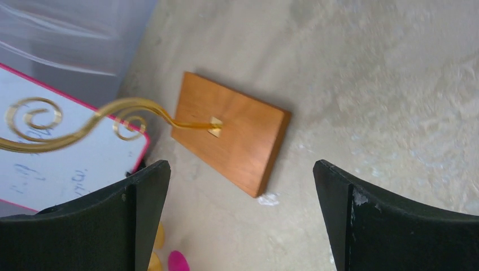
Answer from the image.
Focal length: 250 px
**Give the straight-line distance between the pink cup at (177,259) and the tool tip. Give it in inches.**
16.5 in

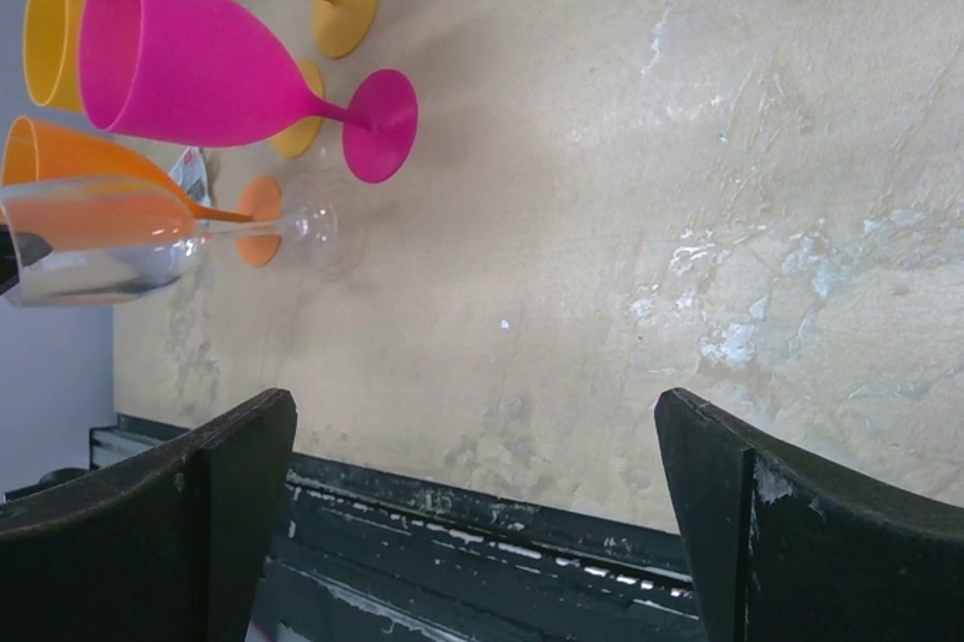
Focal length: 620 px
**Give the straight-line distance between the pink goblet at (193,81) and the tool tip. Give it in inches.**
9.1 in

